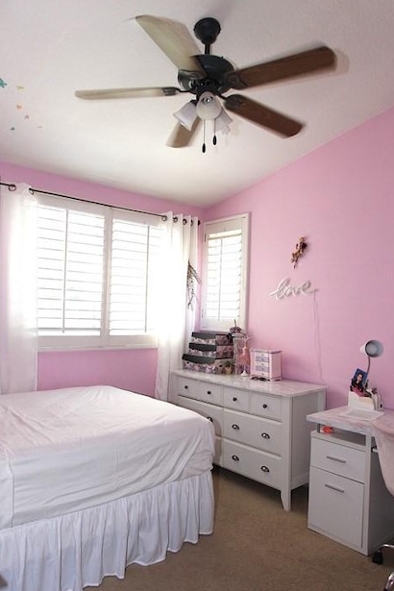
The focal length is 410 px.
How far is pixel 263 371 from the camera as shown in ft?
11.4

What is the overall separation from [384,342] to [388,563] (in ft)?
4.53

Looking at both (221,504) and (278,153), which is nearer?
(221,504)

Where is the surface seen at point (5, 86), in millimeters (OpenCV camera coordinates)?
(-1123, -1211, 2456)

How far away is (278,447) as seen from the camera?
2943mm

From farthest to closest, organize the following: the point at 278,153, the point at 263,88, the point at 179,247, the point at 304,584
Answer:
1. the point at 179,247
2. the point at 278,153
3. the point at 263,88
4. the point at 304,584

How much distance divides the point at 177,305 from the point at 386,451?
8.03ft

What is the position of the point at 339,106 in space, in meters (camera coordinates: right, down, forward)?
(0.97, -1.29, 2.92)

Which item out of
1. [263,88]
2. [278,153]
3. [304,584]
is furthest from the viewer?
[278,153]

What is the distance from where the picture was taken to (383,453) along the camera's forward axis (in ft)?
6.80

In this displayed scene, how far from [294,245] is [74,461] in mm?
2542

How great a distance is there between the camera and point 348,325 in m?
3.17

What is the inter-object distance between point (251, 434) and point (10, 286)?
2.18 meters

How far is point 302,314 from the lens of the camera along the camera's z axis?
139 inches

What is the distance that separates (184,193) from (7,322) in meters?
2.10

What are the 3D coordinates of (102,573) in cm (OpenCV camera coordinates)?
(-49, 143, 203)

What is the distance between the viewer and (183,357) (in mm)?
4094

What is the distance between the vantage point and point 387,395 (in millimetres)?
2879

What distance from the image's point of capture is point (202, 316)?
447cm

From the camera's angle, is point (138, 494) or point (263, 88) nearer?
point (138, 494)

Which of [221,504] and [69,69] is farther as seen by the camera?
[221,504]

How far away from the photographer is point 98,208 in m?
3.74

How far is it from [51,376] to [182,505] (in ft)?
5.60
